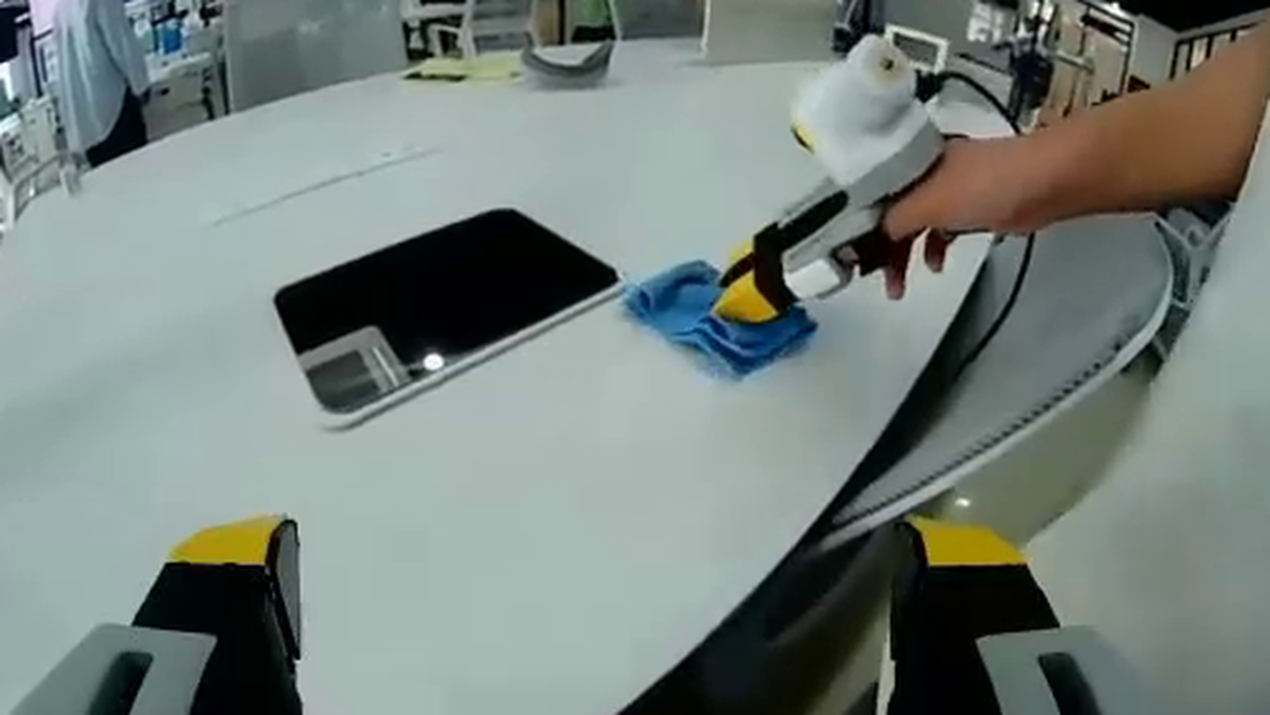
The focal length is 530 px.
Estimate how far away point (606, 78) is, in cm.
101.0
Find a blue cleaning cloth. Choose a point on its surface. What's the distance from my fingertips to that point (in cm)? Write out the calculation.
Where the fingertips would meet: at (570, 498), depth ≈ 12.4 cm
Blue cleaning cloth: at (681, 296), depth ≈ 36.6 cm
Ahead = object depth - fingertip depth = 36.6 - 12.4 = 24.2 cm
Right of the fingertips ≈ 7.3 cm
Down from the fingertips ≈ -4.9 cm
Straight-line distance = sqrt(ahead^2 + right^2 + down^2) = sqrt(24.2^2 + 7.3^2 + (-4.9)^2) = 25.7 cm
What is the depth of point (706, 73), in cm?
111.3
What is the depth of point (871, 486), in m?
0.25
